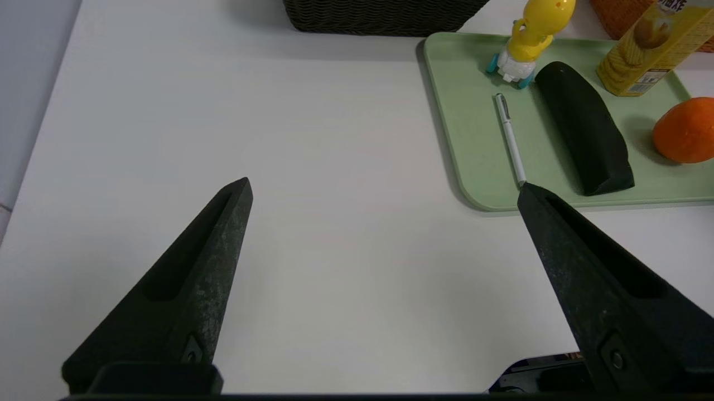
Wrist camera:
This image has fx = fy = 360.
> how far away is point (129, 198) from the camera in this shot
Give it in mm. Tell me briefly.
Along the camera's viewing axis, point (129, 198) is 336mm out.
> How far off is point (363, 306) from whoever took this picture? Give it in mm. Tell me briefly.
The estimated depth of point (363, 306) from the camera is 322mm.
> the depth at point (68, 72)? Give it in mm. Tell me briefly.
The camera is separated from point (68, 72) by 389mm.
